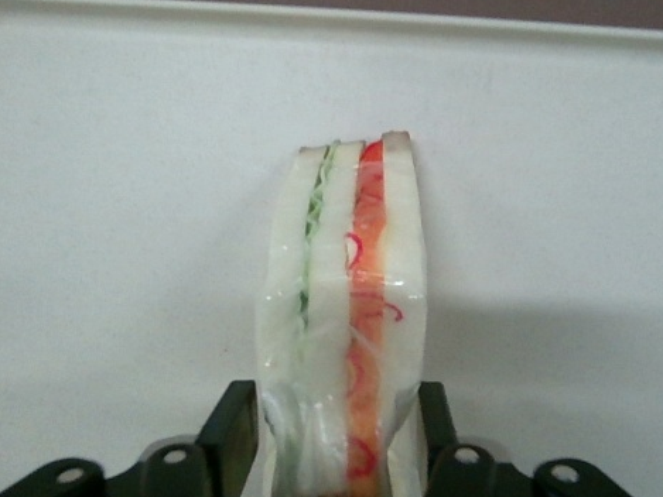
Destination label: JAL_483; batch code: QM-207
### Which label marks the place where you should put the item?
The destination label is JAL_483.

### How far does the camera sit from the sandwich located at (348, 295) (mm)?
152 millimeters

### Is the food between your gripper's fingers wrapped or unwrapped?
Wrapped in clear plastic

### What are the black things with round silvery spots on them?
They are the fingers of your own gripper.

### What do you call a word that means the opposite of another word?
An antonym

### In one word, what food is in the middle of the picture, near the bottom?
Sandwich

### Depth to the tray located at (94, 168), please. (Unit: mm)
230 millimeters

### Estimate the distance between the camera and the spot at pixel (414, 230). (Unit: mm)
169 millimeters

